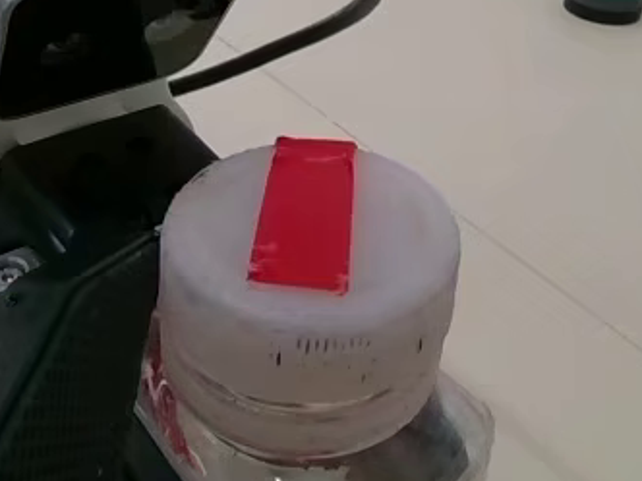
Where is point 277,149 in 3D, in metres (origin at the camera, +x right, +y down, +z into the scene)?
(-0.007, -0.014, 0.120)

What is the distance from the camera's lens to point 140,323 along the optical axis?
93 mm

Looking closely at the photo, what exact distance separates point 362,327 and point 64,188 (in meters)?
0.08

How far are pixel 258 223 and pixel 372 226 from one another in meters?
0.01

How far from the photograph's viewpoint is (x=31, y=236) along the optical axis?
5.64 inches

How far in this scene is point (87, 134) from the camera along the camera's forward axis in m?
0.15

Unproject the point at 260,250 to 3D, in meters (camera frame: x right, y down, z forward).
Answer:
(-0.007, 0.001, 0.094)

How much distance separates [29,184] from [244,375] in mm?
70

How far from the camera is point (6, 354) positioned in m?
0.07

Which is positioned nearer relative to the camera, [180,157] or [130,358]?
[130,358]

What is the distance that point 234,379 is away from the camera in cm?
9.7

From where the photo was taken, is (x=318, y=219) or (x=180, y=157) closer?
(x=318, y=219)

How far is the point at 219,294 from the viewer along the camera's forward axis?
9.2 cm

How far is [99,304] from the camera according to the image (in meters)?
0.08

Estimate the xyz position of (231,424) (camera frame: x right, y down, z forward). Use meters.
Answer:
(-0.012, 0.024, 0.104)

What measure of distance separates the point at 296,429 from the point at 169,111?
9.1 centimetres

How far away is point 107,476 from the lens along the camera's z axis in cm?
8.2

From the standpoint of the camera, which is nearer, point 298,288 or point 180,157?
point 298,288

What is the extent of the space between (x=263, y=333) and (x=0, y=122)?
0.07 m

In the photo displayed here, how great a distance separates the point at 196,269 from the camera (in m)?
0.10

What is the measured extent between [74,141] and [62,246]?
0.03 metres
